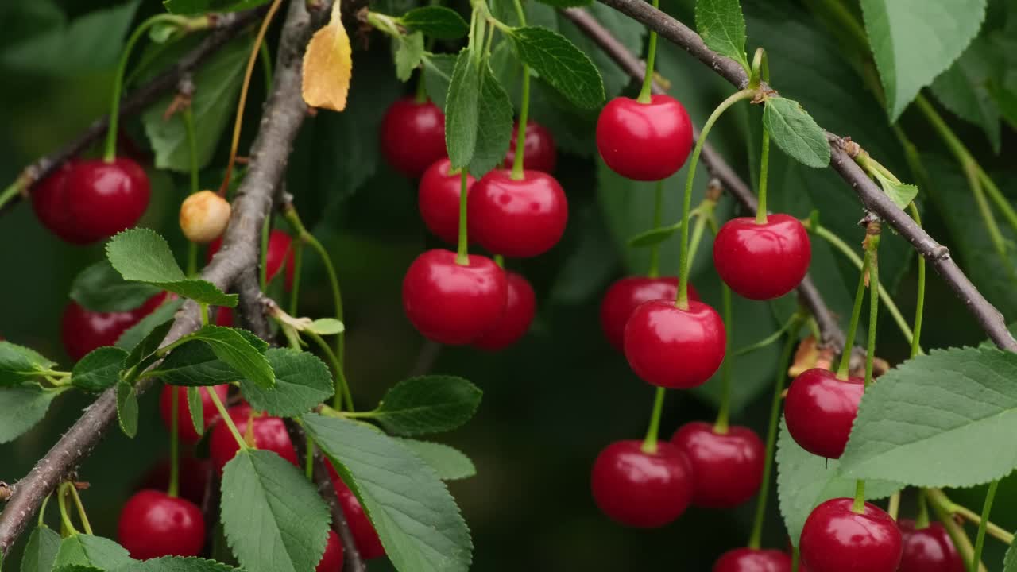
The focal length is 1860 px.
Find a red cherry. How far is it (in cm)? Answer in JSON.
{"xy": [674, 343], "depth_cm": 33.7}
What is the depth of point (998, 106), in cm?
44.4
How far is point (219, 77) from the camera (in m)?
0.435
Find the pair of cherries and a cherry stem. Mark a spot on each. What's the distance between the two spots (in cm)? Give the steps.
Pair of cherries: at (678, 474), depth: about 40.4 cm
Cherry stem: at (773, 429), depth: about 40.0 cm
Difference across the image: about 2.2 cm
Depth difference = 40.4 - 40.0 = 0.4 cm
Straight-line distance = sqrt(difference across the image^2 + depth difference^2) = sqrt(2.2^2 + 0.4^2) = 2.2 cm
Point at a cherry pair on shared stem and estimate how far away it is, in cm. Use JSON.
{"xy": [91, 199], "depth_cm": 42.5}
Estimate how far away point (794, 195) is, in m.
0.433
